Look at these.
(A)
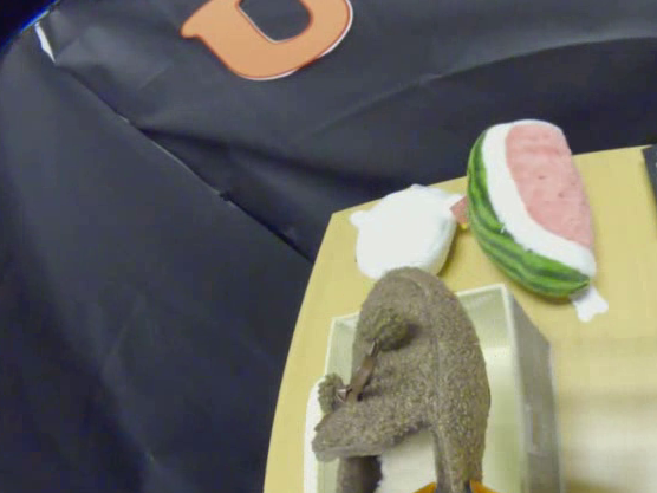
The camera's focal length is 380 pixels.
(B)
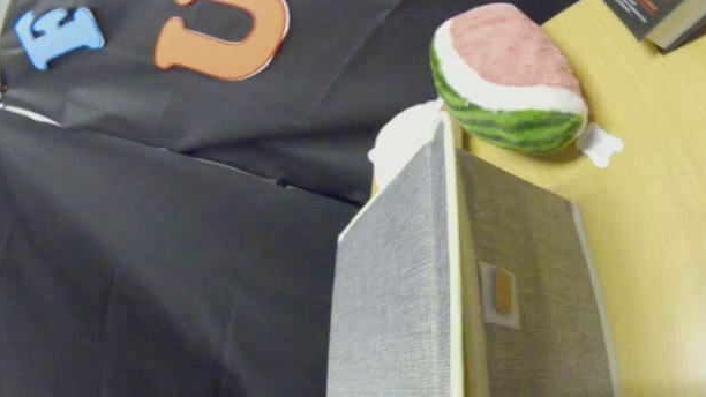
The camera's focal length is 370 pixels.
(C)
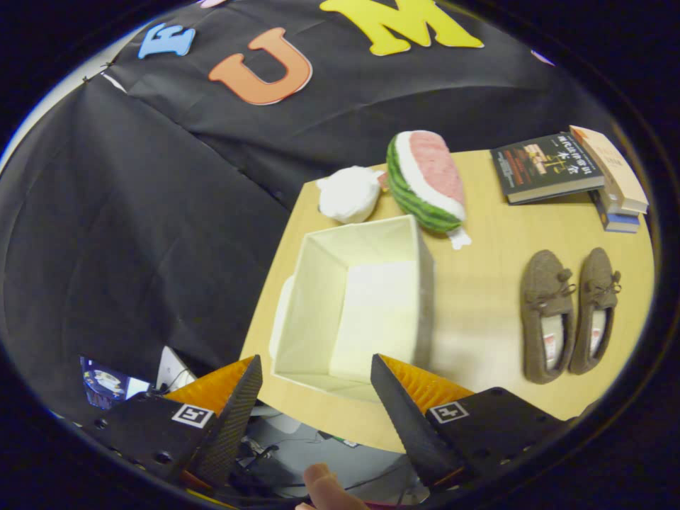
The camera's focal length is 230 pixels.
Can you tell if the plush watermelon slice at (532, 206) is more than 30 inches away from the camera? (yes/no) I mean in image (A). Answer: no
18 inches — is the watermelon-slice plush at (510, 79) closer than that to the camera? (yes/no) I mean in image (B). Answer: yes
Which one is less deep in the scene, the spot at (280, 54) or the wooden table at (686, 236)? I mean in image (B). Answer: wooden table at (686, 236)
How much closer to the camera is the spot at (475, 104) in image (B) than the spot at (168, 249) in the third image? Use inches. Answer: 15.9
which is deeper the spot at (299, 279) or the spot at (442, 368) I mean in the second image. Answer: spot at (299, 279)
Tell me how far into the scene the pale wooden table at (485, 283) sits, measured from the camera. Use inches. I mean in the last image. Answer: 13.4
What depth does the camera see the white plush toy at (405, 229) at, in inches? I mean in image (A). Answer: 21.1
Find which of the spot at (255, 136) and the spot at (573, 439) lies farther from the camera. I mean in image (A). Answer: spot at (255, 136)
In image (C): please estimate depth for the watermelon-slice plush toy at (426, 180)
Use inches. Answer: 14.5
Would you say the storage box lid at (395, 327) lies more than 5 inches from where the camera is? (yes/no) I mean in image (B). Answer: yes
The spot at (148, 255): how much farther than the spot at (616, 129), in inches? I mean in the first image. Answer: 14.7
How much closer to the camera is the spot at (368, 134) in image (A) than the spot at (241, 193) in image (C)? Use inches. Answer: 5.3
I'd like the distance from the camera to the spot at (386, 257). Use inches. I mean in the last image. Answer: 17.2
